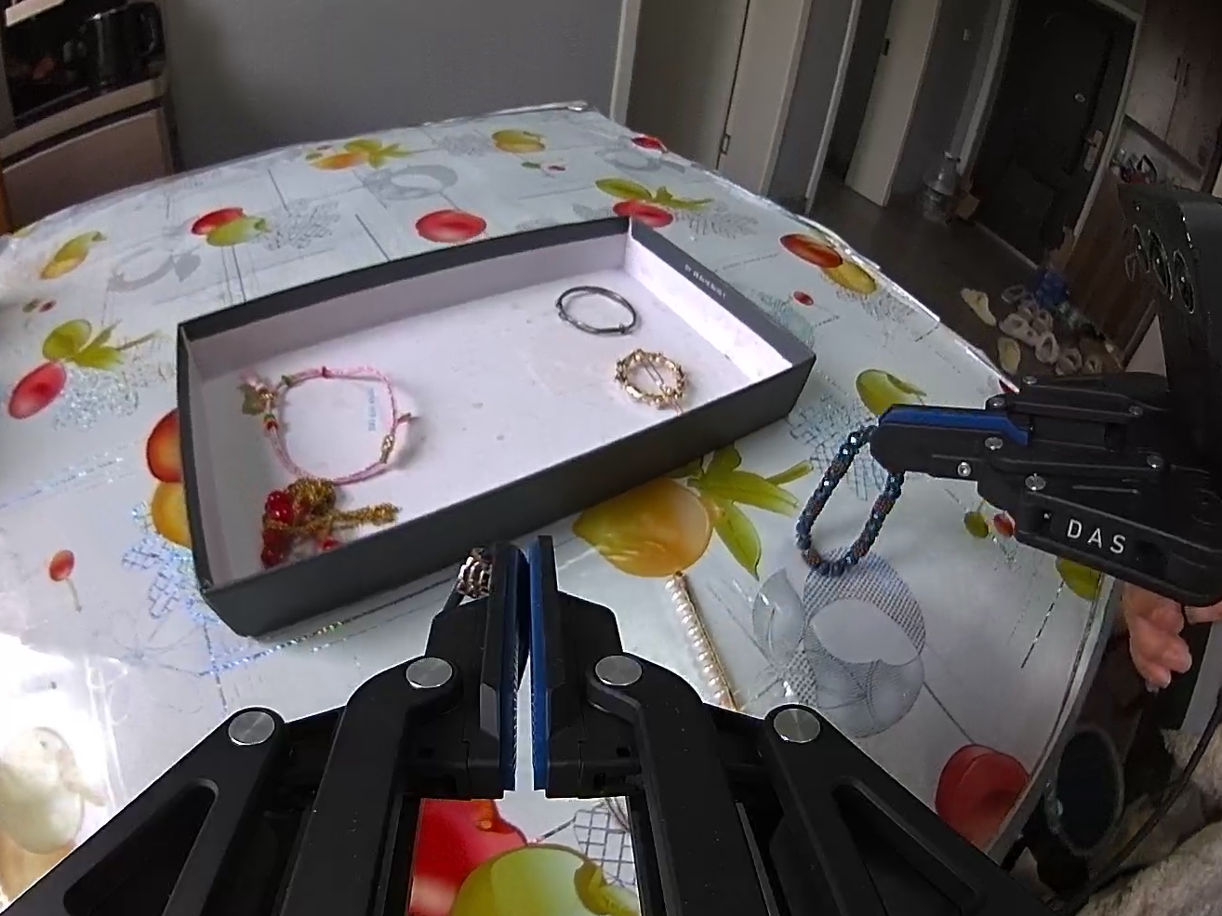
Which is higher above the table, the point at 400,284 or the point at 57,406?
The point at 400,284
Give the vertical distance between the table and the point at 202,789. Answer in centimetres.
12.7cm
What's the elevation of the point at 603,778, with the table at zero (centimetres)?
11.7cm
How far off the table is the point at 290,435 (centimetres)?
0.0cm
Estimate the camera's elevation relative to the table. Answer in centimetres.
19.9cm
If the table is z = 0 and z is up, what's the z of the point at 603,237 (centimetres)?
2.7cm
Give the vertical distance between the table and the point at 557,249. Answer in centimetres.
2.5cm
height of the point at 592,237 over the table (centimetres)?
2.8cm
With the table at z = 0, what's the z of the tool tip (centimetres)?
8.2cm
